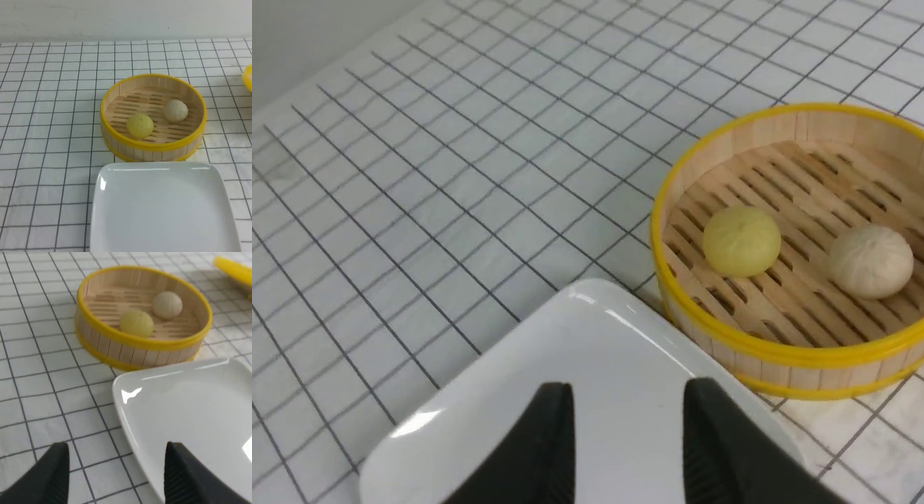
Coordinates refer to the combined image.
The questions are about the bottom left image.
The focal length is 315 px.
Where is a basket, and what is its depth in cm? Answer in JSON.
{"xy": [140, 343], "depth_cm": 44.8}
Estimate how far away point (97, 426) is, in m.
0.419
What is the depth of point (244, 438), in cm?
43.9
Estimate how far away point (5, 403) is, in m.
0.424
